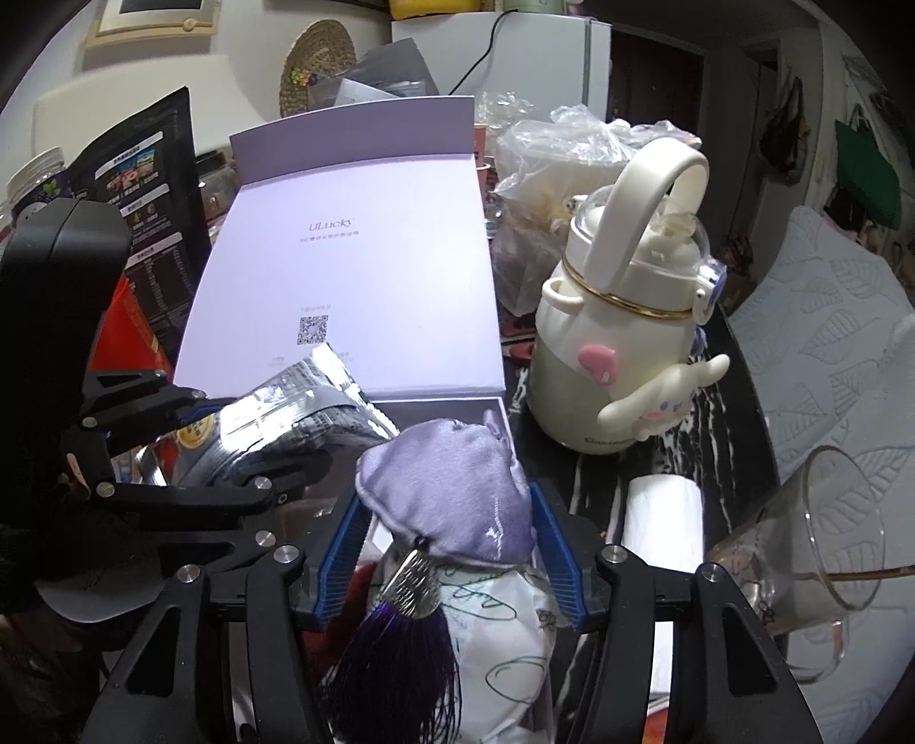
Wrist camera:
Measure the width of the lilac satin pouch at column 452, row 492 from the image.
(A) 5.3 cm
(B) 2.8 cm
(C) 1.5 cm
A
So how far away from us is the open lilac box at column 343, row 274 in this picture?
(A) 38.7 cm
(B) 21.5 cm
B
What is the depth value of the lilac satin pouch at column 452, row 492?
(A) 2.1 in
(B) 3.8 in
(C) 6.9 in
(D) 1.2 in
B
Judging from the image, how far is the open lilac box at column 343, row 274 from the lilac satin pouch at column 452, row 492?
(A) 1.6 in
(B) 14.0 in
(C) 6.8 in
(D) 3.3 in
C
